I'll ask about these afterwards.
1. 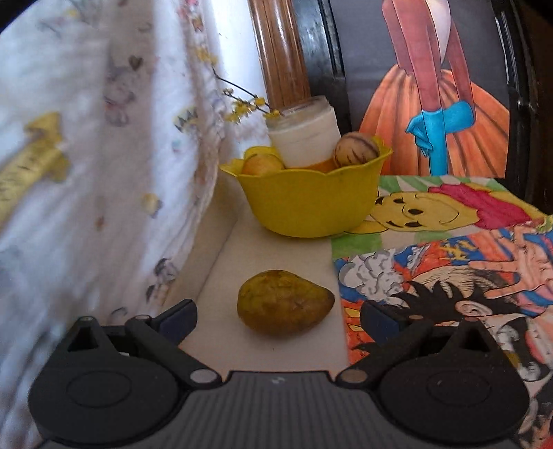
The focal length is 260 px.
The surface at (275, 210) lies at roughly 282 mm from the camera.
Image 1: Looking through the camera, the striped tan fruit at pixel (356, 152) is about 235 mm away.
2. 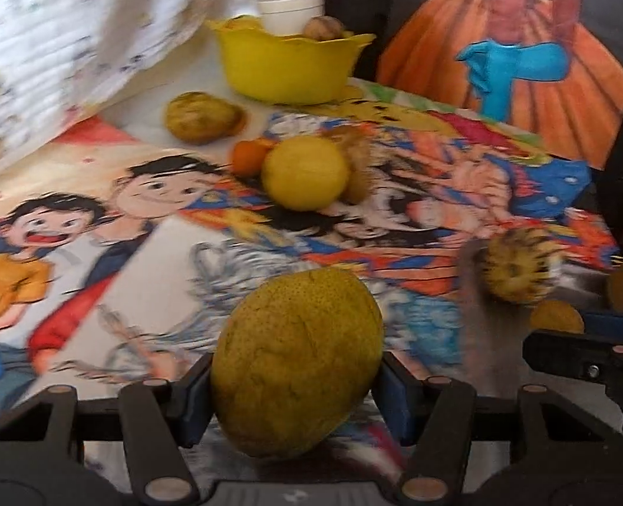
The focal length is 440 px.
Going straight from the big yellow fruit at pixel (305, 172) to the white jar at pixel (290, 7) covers 290 mm.
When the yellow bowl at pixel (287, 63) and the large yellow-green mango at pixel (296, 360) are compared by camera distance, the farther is the yellow bowl.
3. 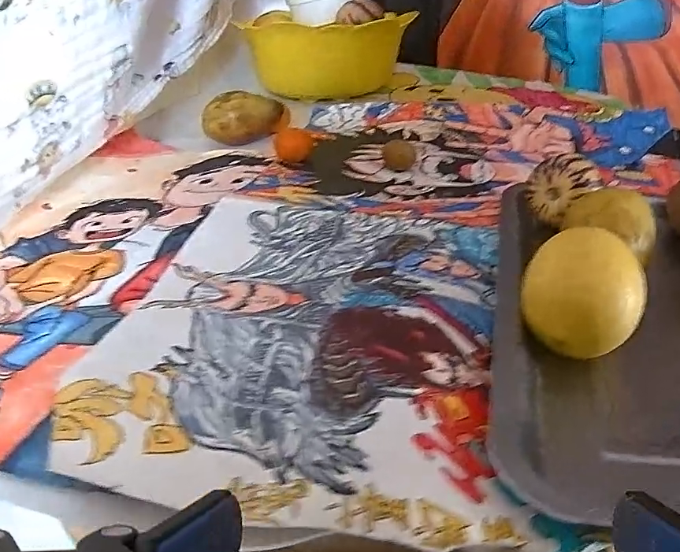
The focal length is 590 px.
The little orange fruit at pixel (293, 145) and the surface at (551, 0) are 702 mm apart.
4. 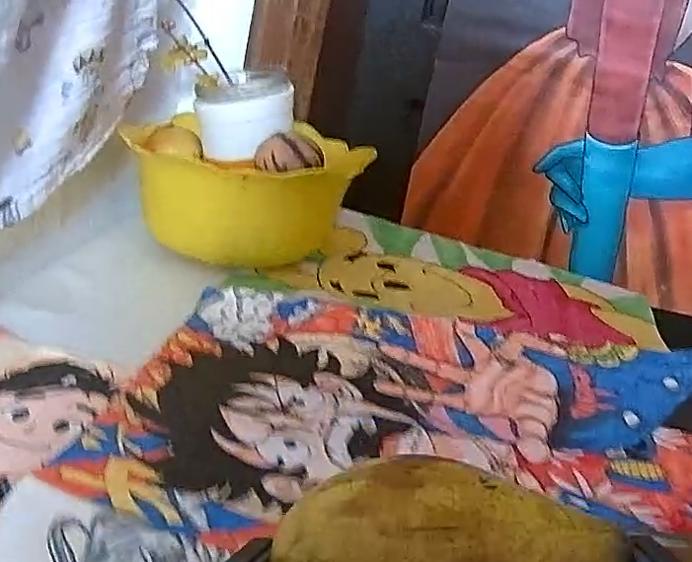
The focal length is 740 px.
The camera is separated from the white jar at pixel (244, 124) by 565 mm.
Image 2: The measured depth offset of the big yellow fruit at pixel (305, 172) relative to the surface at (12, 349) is 127 mm.
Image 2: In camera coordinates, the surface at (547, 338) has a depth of 175 mm.
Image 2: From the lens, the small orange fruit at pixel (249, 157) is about 347 mm away.
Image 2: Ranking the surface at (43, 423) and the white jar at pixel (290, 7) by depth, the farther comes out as the white jar at pixel (290, 7).
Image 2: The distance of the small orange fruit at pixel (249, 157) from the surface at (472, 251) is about 188 mm.
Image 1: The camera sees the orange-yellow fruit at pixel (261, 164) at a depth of 286 mm.
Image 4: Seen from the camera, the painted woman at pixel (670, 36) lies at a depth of 851 mm.
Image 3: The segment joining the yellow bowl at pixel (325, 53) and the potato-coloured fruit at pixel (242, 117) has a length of 157 mm.
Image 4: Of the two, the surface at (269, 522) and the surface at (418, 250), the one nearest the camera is the surface at (269, 522).
